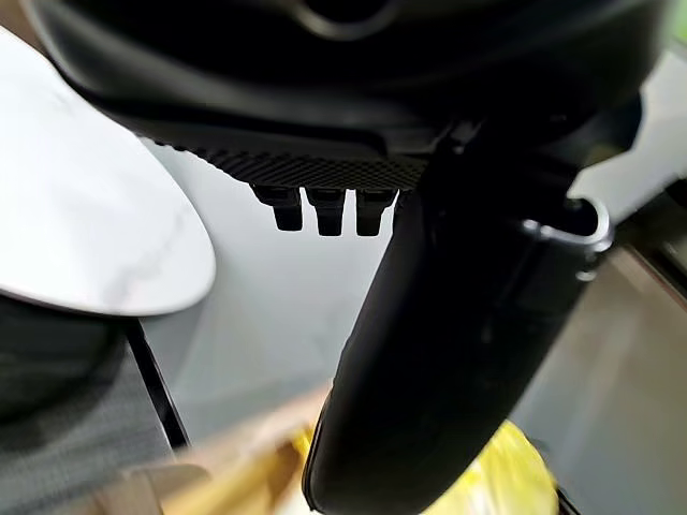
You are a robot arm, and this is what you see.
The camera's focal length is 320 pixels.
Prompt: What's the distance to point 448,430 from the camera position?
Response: Approx. 67 mm.

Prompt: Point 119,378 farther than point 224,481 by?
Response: Approx. 698 mm.

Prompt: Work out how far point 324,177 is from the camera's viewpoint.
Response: Approx. 80 mm.

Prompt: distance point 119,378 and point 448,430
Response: Approx. 1030 mm.

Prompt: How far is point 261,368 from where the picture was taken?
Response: Approx. 808 mm.

